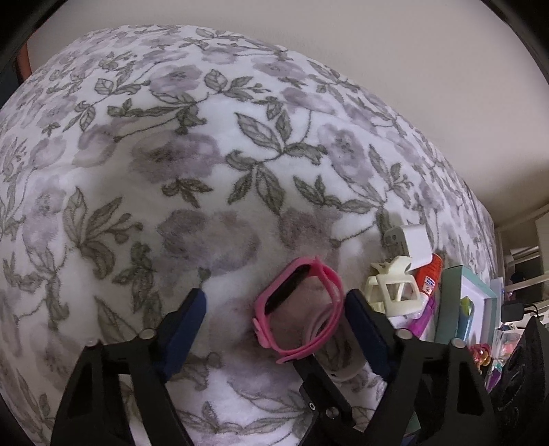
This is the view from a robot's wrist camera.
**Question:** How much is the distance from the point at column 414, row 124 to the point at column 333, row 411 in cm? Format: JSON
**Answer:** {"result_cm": 44.0}

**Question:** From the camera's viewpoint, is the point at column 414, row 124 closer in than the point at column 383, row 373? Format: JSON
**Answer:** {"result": false}

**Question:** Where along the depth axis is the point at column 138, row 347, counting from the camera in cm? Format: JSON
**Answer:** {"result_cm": 6.1}

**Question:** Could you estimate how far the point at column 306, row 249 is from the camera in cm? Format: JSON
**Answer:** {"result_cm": 15.4}

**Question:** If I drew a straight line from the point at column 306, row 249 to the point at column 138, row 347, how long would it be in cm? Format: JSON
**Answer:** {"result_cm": 12.5}

